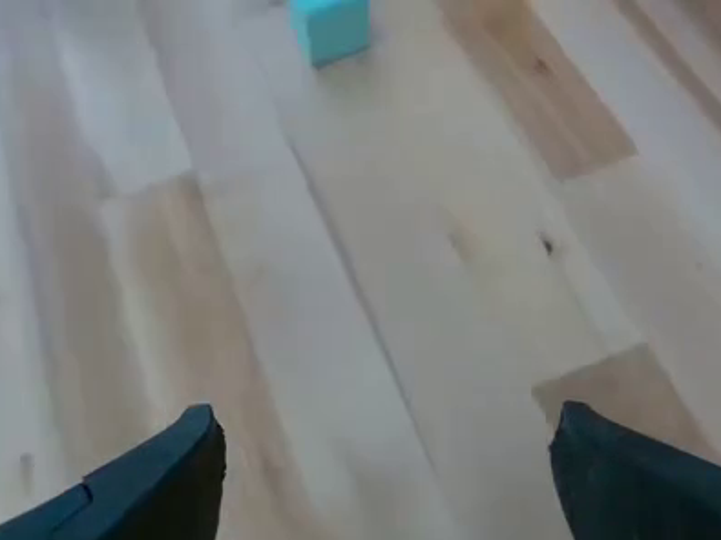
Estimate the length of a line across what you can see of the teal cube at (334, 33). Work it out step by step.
Actual span ≈ 3.4 cm
Edges: (296, 33), (369, 33)
Span in pixels = 369 - 296 = 73 px
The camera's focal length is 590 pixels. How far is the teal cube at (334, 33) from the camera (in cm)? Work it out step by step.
Distance from the camera = focal length * actual span / span in pixels = 590 * 3.4 / 73 = 27.5 cm
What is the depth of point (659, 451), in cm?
8.4
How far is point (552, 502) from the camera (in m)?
0.195
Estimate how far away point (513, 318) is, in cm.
22.2
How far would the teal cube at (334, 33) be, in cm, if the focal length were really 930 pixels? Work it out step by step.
Distance from the camera = focal length * actual span / span in pixels = 930 * 3.4 / 73 = 43.3 cm
